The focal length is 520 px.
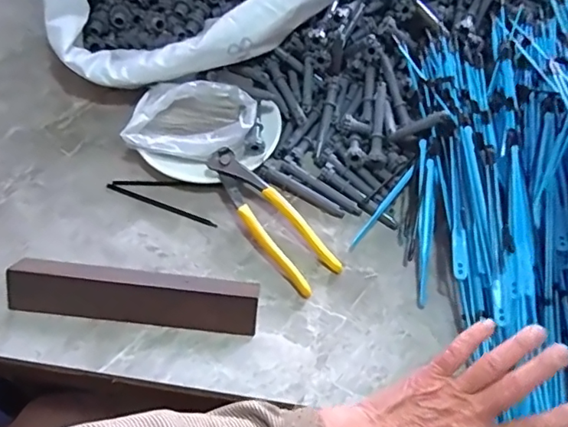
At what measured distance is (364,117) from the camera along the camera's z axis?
0.575m

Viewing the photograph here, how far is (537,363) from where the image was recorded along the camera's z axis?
0.392 metres

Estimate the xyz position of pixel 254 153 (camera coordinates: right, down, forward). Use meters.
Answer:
(-0.031, -0.062, 0.549)

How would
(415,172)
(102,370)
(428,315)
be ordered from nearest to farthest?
(102,370)
(428,315)
(415,172)

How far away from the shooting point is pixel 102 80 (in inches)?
22.04

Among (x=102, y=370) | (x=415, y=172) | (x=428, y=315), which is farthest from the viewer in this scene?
(x=415, y=172)

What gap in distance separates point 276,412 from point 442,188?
0.267 m

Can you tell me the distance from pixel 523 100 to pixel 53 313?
505 mm

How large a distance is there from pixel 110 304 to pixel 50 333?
2.15 inches

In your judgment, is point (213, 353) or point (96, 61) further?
point (96, 61)

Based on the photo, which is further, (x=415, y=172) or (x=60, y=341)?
(x=415, y=172)

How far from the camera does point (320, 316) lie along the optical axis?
47.1 centimetres

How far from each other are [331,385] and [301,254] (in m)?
0.127

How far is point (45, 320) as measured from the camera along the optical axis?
1.479 ft

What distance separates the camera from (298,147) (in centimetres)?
56.3

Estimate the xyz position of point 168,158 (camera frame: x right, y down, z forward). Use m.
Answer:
(-0.118, -0.056, 0.532)

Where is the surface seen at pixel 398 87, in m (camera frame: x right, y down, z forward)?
(0.127, -0.140, 0.588)

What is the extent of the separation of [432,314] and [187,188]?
270mm

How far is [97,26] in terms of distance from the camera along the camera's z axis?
61.2 centimetres

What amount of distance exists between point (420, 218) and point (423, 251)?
35 mm

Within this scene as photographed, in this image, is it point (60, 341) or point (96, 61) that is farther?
point (96, 61)

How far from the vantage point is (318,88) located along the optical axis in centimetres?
59.1

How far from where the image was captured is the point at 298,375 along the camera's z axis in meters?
0.442
